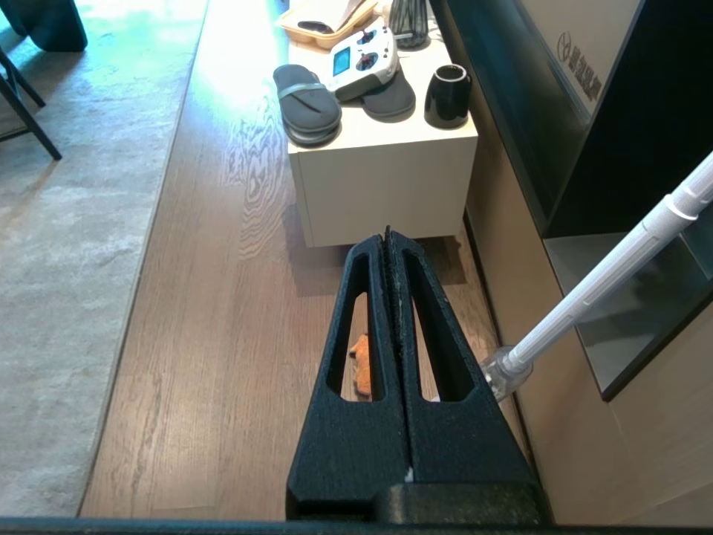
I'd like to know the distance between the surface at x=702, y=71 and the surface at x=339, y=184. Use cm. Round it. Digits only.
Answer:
64
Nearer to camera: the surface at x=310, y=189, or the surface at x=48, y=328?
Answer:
surface at x=310, y=189
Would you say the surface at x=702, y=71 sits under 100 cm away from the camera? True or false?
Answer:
true
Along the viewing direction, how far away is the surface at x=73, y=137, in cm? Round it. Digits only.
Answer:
167
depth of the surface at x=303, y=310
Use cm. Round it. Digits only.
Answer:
120
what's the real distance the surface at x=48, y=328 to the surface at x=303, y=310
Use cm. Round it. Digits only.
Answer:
65
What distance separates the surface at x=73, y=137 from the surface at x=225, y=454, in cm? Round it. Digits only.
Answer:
132
